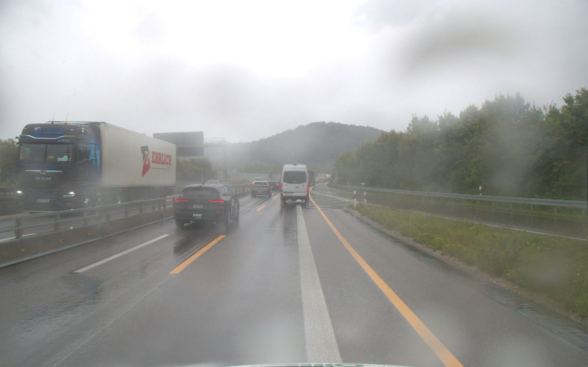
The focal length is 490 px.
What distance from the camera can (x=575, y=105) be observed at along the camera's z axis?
1172 inches

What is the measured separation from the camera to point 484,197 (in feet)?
105

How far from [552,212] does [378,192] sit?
109 feet

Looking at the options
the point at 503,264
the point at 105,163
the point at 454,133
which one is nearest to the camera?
the point at 503,264

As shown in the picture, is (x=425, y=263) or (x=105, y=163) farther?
(x=105, y=163)

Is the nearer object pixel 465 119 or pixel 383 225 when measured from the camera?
pixel 383 225

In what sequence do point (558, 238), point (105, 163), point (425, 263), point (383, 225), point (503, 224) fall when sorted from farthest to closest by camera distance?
point (105, 163) > point (383, 225) > point (503, 224) > point (558, 238) > point (425, 263)

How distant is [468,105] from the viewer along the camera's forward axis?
4672 cm

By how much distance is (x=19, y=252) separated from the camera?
30.0 feet

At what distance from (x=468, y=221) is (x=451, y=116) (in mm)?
32880

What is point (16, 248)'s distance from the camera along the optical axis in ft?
30.1

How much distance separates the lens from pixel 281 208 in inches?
1308

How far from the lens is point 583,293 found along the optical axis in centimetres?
665

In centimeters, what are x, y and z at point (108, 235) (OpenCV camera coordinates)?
(-501, 138, 1303)

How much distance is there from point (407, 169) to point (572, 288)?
52015 millimetres

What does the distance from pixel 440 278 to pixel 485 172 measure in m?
33.0

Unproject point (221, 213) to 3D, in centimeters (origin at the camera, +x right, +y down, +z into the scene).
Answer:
(-237, 97, 1520)

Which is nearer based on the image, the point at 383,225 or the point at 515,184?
the point at 383,225

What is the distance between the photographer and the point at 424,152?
167 feet

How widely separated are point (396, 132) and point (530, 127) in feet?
109

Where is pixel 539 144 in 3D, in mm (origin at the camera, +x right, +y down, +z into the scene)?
(15737, -2264, 32380)

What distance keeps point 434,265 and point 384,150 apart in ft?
199

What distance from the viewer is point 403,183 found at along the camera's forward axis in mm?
59049
